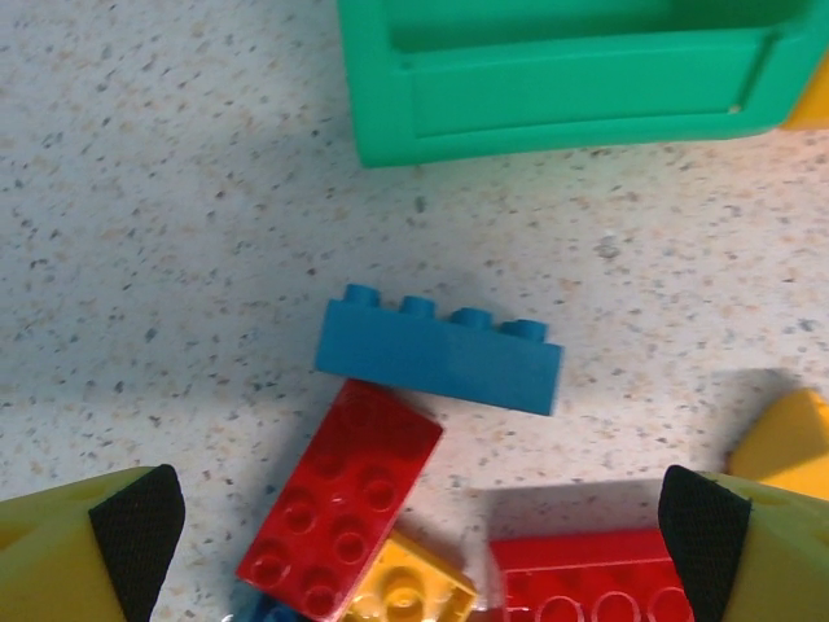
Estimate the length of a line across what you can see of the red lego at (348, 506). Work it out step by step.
Actual span ≈ 3.1 cm
Opposite edges: (293, 474), (388, 529)
Span in pixels = √((388 − 293)² + (529 − 474)²) = 110 px
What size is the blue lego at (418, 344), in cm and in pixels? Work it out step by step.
Actual span ≈ 6.3 cm
Opposite edges: (324, 325), (557, 372)
Span in pixels = √((557 − 324)² + (372 − 325)²) = 238 px
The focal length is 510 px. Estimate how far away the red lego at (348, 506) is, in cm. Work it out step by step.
Distance from the camera = focal length × actual span ÷ span in pixels = 510 × 3.1 ÷ 110 = 14.4 cm
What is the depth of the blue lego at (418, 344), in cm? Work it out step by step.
Distance from the camera = focal length × actual span ÷ span in pixels = 510 × 6.3 ÷ 238 = 13.5 cm
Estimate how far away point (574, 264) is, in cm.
16.6
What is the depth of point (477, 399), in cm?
13.2
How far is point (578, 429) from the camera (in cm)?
16.3
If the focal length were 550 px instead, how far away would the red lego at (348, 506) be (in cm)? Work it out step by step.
Distance from the camera = focal length × actual span ÷ span in pixels = 550 × 3.1 ÷ 110 = 15.5 cm
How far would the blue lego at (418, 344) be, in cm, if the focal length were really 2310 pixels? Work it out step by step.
Distance from the camera = focal length × actual span ÷ span in pixels = 2310 × 6.3 ÷ 238 = 61.1 cm
